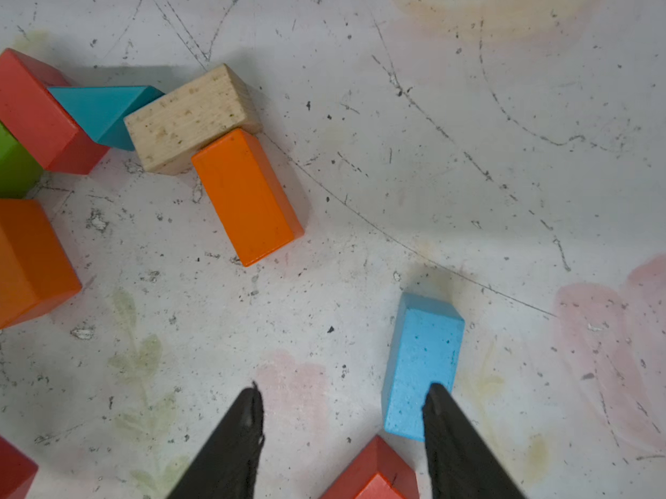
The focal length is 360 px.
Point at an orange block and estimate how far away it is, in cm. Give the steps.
Pixel: (244, 194)
Opposite edges: (219, 139), (275, 251)
Size in pixels = sqrt((275 - 219)**2 + (251 - 139)**2) = 125 px
True size ~ 5.9 cm
Distance = focal length * true size / size in pixels = 360 * 5.9 / 125 = 17.0 cm
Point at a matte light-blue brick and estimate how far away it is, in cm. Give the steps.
Pixel: (421, 359)
Opposite edges: (388, 362), (455, 375)
Size in pixels = sqrt((455 - 388)**2 + (375 - 362)**2) = 68 px
True size ~ 3.2 cm
Distance = focal length * true size / size in pixels = 360 * 3.2 / 68 = 16.9 cm
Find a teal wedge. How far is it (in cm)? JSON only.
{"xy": [102, 113], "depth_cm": 18.6}
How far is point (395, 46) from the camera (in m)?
0.204
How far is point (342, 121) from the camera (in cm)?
20.6
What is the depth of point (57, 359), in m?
0.219
